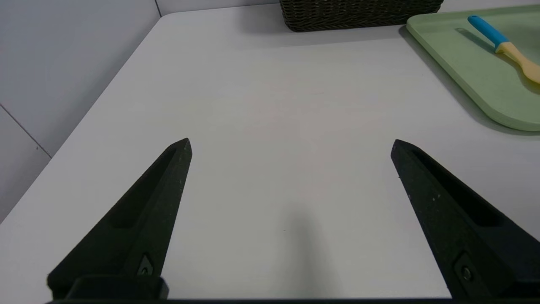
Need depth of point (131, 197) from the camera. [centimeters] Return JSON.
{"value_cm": 8.3}
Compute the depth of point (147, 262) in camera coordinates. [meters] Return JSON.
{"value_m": 0.075}
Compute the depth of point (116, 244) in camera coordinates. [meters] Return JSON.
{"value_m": 0.068}
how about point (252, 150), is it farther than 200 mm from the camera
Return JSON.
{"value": true}
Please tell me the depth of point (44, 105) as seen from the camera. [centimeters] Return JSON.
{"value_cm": 29.4}
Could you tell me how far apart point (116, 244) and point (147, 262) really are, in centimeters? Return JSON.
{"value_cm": 1.1}
